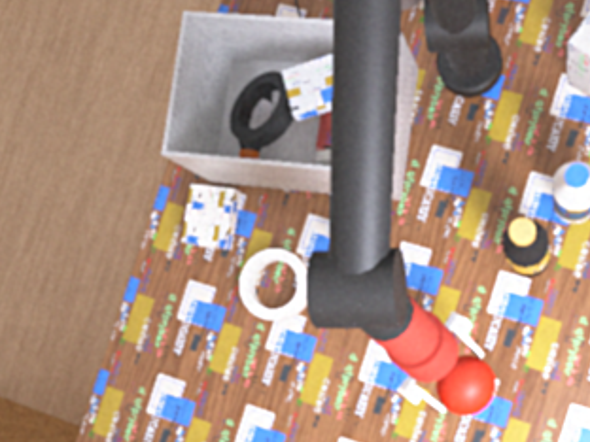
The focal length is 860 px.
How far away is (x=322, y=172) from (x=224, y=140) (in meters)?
0.263

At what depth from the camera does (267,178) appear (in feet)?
4.107

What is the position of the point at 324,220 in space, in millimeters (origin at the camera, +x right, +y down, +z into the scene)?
(44, -1, 1291)

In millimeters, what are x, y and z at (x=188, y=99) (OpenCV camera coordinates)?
(-147, -170, 1245)

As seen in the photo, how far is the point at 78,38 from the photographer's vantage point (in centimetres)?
240.7

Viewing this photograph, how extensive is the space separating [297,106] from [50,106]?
1383mm

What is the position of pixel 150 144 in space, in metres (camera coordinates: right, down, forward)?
(-0.368, -0.195, 2.293)

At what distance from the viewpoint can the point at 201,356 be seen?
4.306 feet

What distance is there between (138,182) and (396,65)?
5.430ft

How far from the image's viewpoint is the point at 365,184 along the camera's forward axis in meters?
0.716

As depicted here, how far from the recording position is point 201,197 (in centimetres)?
132.6

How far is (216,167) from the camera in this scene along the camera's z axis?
4.019 ft

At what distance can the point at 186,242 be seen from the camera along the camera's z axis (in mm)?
1321

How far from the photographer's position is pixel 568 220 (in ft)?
3.813

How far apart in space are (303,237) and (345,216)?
56.8 cm

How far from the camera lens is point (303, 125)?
52.07 inches
